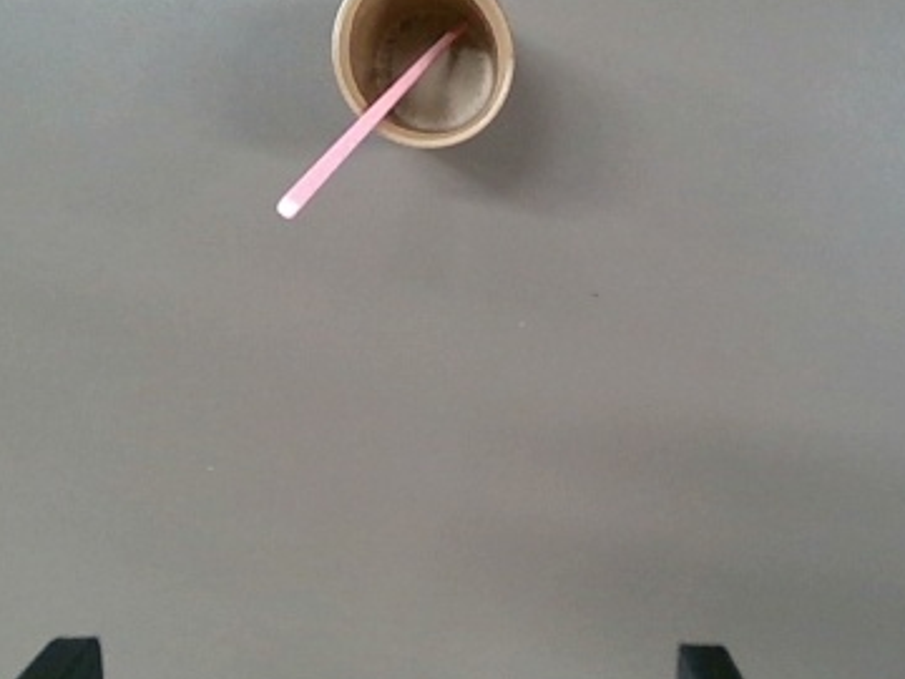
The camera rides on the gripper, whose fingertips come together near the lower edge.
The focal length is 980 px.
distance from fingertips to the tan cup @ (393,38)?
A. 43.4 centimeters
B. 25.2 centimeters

A. 43.4 centimeters

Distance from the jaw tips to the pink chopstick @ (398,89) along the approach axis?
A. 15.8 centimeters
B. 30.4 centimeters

B. 30.4 centimeters

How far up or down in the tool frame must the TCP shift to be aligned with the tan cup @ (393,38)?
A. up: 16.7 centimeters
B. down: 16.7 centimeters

A. up: 16.7 centimeters

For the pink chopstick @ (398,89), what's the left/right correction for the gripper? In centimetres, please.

Left: 1.7 centimeters

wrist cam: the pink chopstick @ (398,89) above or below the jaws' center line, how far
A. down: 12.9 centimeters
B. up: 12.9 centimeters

B. up: 12.9 centimeters

